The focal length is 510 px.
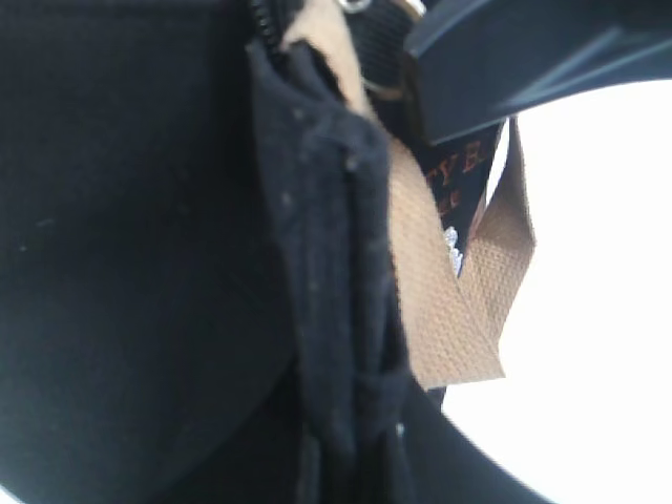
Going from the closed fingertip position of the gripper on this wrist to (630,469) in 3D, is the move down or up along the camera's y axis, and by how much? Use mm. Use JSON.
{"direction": "down", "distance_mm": 75}

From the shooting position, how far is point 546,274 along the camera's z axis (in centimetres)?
30.4

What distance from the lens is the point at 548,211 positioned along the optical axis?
33.7 cm

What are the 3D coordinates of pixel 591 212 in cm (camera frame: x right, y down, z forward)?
(16.8, -1.5, 34.3)

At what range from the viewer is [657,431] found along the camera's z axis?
250 mm

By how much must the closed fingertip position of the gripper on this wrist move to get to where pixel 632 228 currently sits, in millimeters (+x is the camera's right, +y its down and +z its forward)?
(191, -36, 220)

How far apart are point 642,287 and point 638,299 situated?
0.44 inches

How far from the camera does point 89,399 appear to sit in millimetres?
139

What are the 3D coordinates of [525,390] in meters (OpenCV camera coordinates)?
(0.093, 0.076, 0.254)

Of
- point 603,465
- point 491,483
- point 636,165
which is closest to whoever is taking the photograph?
point 491,483

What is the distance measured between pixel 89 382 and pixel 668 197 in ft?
1.252

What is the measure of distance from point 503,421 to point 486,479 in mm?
194

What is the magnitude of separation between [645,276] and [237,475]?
12.54 inches

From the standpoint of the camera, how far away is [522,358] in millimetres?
266

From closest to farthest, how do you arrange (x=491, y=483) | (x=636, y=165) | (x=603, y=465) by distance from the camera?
(x=491, y=483)
(x=603, y=465)
(x=636, y=165)

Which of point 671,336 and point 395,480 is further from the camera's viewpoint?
point 671,336

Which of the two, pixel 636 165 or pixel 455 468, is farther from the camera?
pixel 636 165

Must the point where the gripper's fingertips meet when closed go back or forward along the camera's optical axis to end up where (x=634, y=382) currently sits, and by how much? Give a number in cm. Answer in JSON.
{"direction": "forward", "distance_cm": 14.6}

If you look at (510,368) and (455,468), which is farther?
(510,368)

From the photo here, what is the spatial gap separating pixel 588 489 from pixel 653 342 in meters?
0.100

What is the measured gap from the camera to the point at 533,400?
25.1 centimetres

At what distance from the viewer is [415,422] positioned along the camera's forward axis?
80 mm

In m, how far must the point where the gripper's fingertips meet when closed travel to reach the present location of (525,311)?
0.194

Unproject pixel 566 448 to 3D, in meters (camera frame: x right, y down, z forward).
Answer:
(0.105, 0.098, 0.238)

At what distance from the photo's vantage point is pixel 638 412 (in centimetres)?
25.6

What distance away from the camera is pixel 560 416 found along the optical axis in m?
0.248

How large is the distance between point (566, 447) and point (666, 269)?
0.492 feet
